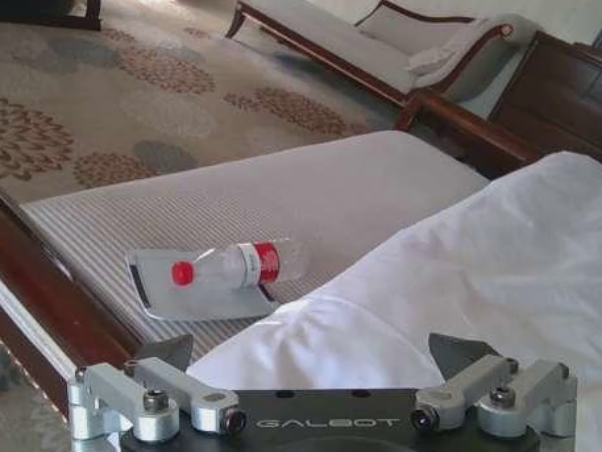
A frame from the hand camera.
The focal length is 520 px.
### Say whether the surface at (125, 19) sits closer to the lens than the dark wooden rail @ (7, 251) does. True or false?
false

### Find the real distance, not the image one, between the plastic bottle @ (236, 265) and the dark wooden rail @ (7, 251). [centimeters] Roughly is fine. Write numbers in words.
thirty-one centimetres

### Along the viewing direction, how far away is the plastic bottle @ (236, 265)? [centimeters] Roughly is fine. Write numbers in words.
seventy-two centimetres

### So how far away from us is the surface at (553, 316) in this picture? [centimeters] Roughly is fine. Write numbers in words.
sixty-five centimetres

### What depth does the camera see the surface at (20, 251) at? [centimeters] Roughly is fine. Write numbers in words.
forty-seven centimetres

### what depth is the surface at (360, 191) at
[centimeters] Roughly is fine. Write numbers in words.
one hundred twenty-three centimetres

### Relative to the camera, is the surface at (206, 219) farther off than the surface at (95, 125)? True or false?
false

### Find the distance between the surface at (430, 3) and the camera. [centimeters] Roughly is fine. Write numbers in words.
three hundred sixty-three centimetres

